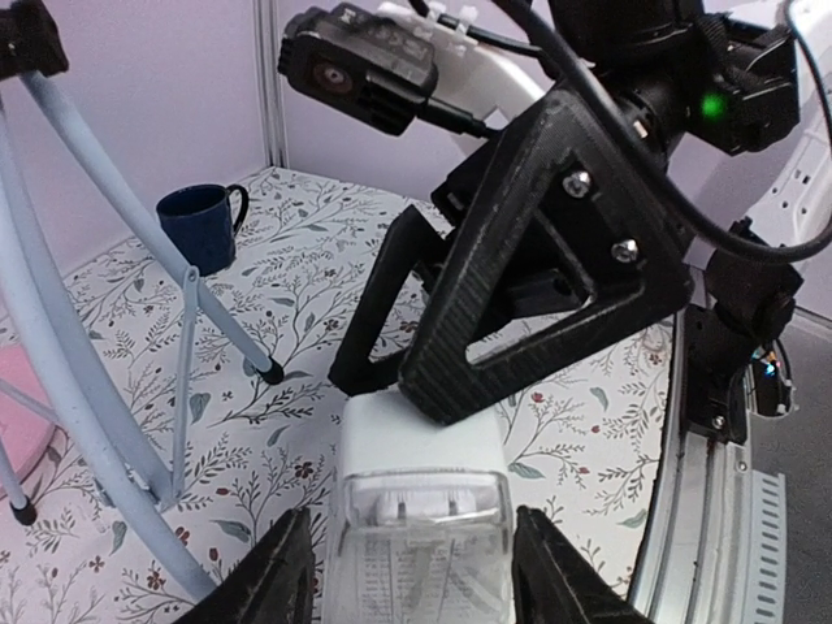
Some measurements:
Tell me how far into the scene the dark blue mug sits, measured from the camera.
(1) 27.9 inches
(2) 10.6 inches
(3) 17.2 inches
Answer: (3)
